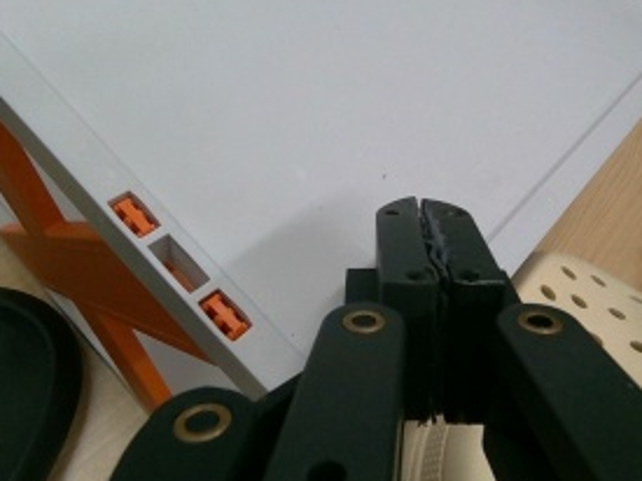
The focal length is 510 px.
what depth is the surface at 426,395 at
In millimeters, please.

Approximately 80 millimeters.

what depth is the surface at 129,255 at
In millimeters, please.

Approximately 102 millimeters.

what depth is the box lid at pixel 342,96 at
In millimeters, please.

Approximately 131 millimeters.

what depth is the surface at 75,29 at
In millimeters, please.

Approximately 121 millimeters.

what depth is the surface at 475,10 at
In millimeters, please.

Approximately 165 millimeters.

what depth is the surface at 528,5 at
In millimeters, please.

Approximately 176 millimeters.

